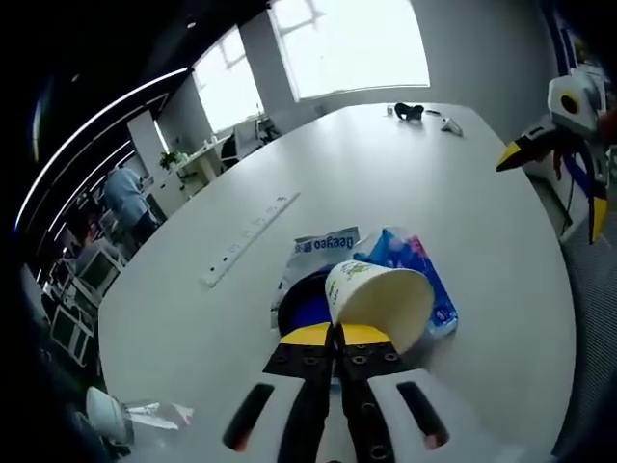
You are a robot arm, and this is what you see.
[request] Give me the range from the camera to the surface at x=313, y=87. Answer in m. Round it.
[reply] 2.07
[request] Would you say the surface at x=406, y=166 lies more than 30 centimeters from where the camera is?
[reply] yes
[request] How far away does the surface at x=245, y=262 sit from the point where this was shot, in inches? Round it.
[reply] 13
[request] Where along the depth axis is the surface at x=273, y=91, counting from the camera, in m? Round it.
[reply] 2.27
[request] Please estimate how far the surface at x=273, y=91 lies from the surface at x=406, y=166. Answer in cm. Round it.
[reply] 278
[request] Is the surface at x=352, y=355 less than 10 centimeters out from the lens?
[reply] yes
